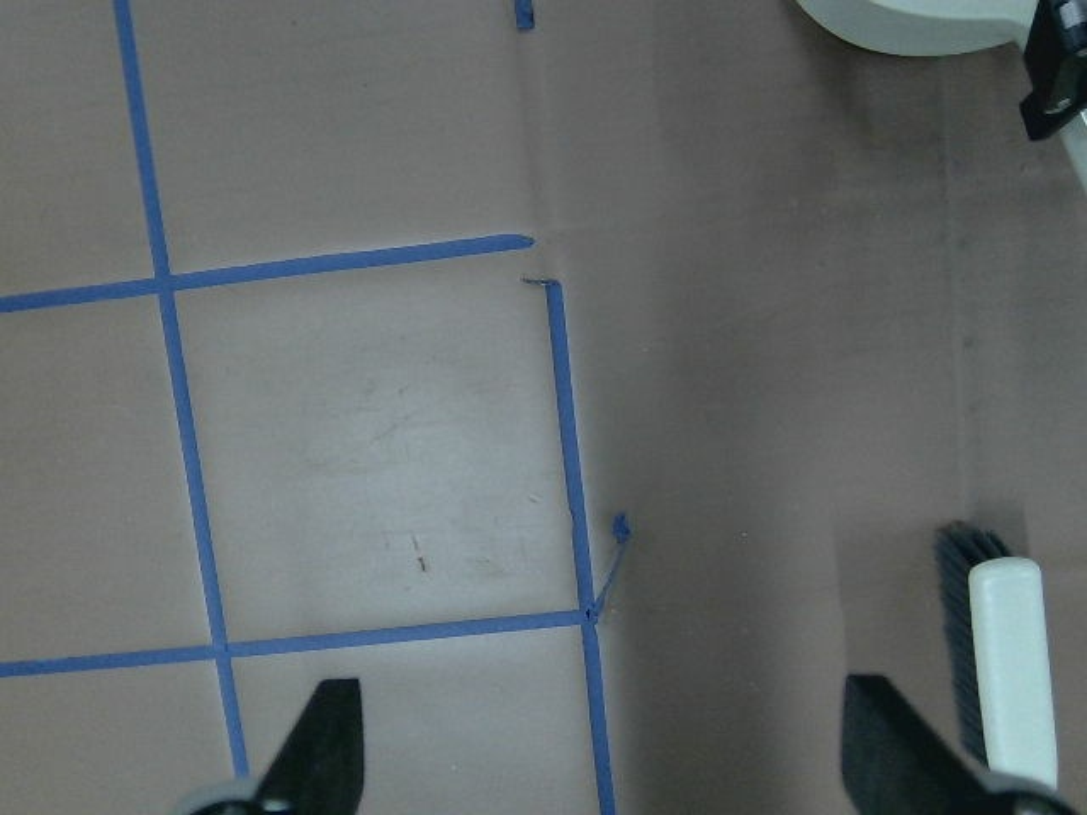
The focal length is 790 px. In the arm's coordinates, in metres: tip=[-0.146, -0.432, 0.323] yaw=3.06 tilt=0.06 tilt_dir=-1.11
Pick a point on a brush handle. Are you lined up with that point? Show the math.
Brush handle: at (1006, 584)
Going straight down, the gripper lands at: (589, 469)
Error right in the picture ~ 0.228 m
Error up in the picture ~ -0.062 m
Picture right, in the arm's axes = (cos(yaw), sin(yaw)) = (cos(3.06), sin(3.06)) = (-0.997, 0.082)
Picture up, in the arm's axes = (-sin(yaw), cos(yaw)) = (-0.082, -0.997)
Move = error right * picture right + error up * picture up = 0.228 * (-0.997, 0.082) + (-0.062) * (-0.082, -0.997) = (-0.222, 0.081) m
Goal = tip + move = (-0.146, -0.432) + (-0.222, 0.081) = (-0.368, -0.351) m
Length of the move = sqrt((-0.222)**2 + 0.081**2) = 0.236 m
Lined up (within 0.02 m)? 0.236 >= 0.02, so no
